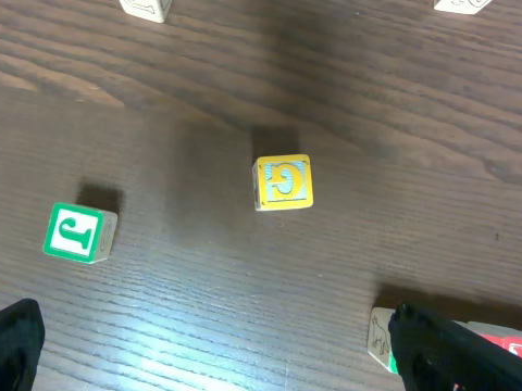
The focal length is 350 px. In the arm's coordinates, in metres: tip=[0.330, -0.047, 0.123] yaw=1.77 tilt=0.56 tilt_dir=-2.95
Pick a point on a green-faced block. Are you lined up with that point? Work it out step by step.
Green-faced block: at (78, 239)
Spot straight below the gripper: (210, 268)
Gap right in the picture ≈ -0.076 m
Gap up in the picture ≈ 0.018 m
Picture right, in the arm's axes = (cos(yaw), sin(yaw)) = (cos(1.77), sin(1.77)) = (-0.198, 0.980)
Picture up, in the arm's axes = (-sin(yaw), cos(yaw)) = (-0.980, -0.198)
Move = gap right * picture right + gap up * picture up = -0.076 * (-0.198, 0.980) + 0.018 * (-0.980, -0.198) = (-0.003, -0.078) m
Target = tip + move = (0.330, -0.047) + (-0.003, -0.078) = (0.327, -0.125) m
Length of the move = sqrt((-0.003)^2 + (-0.078)^2) = 0.078 m
Lined up (within 0.02 m)? 0.078 >= 0.02, so no
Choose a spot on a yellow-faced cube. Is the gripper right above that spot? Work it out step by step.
Yellow-faced cube: at (282, 175)
Spot straight below the gripper: (210, 268)
Gap right in the picture ≈ 0.040 m
Gap up in the picture ≈ 0.056 m
Picture right, in the arm's axes = (cos(yaw), sin(yaw)) = (cos(1.77), sin(1.77)) = (-0.198, 0.980)
Picture up, in the arm's axes = (-sin(yaw), cos(yaw)) = (-0.980, -0.198)
Move = gap right * picture right + gap up * picture up = 0.040 * (-0.198, 0.980) + 0.056 * (-0.980, -0.198) = (-0.063, 0.028) m
Target = tip + move = (0.330, -0.047) + (-0.063, 0.028) = (0.267, -0.019) m
Length of the move = sqrt((-0.063)^2 + 0.028^2) = 0.069 m
Lined up (within 0.02 m)? 0.069 >= 0.02, so no
